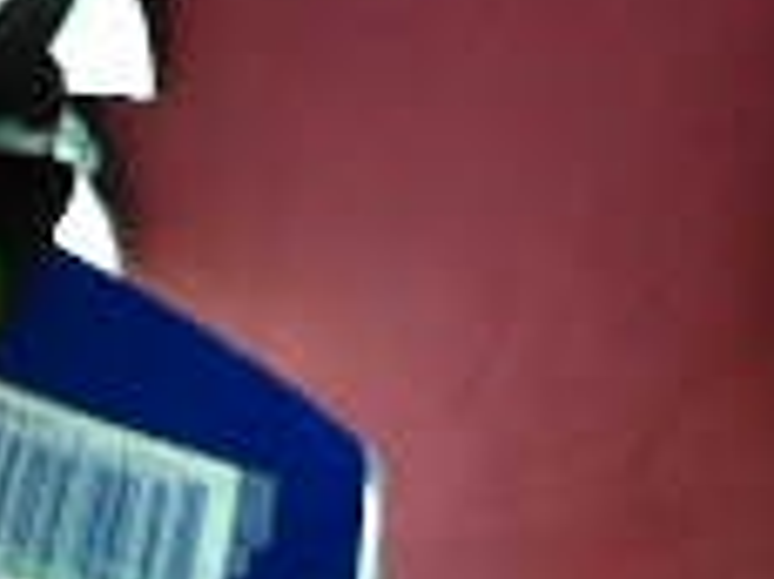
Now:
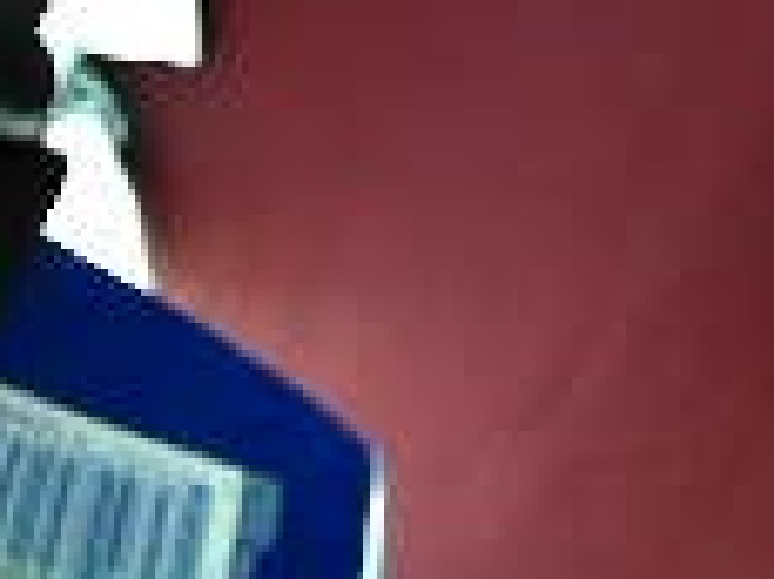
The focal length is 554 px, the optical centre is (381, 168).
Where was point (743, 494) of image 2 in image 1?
[693, 480]
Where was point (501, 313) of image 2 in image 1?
[441, 316]
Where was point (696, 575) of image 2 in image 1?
[662, 563]
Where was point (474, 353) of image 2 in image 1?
[422, 356]
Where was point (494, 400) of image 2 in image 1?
[446, 400]
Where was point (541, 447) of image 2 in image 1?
[495, 443]
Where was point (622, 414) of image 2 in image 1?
[564, 406]
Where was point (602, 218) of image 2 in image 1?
[522, 221]
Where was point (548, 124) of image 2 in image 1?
[465, 136]
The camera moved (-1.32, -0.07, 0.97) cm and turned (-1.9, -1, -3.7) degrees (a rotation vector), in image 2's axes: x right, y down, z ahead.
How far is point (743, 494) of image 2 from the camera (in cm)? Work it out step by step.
Same point in image 1: (693, 480)
Lens distortion: too large to triangulate
Estimated depth ≈ 9.5 cm
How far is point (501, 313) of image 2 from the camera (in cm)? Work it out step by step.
Same point in image 1: (441, 316)
Lens distortion: small
Without the rotation = (441, 316) rotated by (1.9, 1, 3.7) degrees = (441, 301)
Parallax in x = 441 − 501 = -60 px
Pixels from centre = 441 − 381 = 60 px
Depth = (focal length × move right − pixels from centre × move ahead) / parallax = (554 × (-1.32) − 60 × 0.97) / (-60) = (-731.28 − 58.2) / (-60) = -789.48 / (-60) = 13.2 cm
